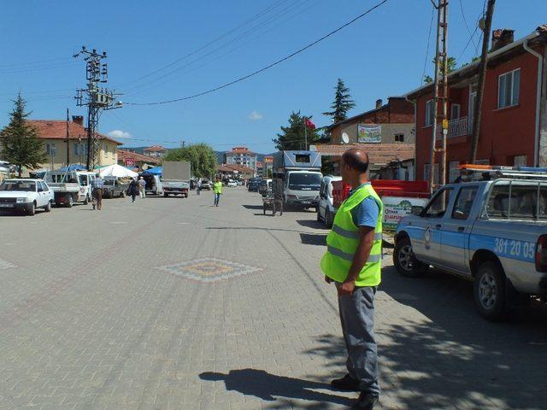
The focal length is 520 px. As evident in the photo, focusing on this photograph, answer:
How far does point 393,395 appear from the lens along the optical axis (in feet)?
13.5

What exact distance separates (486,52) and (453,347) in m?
10.5

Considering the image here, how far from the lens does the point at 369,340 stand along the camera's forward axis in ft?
12.6

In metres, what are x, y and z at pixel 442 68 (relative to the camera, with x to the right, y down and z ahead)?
(5.59, -4.52, 17.16)

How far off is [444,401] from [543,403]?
75 centimetres

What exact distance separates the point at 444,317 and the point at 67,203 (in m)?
25.3

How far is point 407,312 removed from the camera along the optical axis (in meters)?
6.88

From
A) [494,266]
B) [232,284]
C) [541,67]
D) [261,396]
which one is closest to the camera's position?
[261,396]

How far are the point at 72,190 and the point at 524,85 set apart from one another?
885 inches

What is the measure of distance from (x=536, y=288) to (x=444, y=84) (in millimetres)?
11564

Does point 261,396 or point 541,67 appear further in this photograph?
point 541,67

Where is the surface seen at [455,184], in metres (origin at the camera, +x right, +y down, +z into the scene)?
(2.78, -0.31, 7.93)

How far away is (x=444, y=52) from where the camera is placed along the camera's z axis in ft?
53.1

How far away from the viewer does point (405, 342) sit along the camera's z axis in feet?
18.2

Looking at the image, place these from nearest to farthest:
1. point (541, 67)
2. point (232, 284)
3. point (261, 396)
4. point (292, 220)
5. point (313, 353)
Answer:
point (261, 396)
point (313, 353)
point (232, 284)
point (541, 67)
point (292, 220)

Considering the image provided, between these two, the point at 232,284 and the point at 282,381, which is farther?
the point at 232,284

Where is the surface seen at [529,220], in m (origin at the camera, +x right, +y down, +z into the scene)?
(3.59, 0.22, 7.26)

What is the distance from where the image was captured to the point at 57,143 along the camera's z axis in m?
64.9

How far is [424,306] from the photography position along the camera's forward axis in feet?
23.8

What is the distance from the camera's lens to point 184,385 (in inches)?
167

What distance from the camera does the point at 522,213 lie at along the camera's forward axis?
23.9 ft

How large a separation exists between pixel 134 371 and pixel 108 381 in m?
0.27

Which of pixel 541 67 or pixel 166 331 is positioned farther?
pixel 541 67
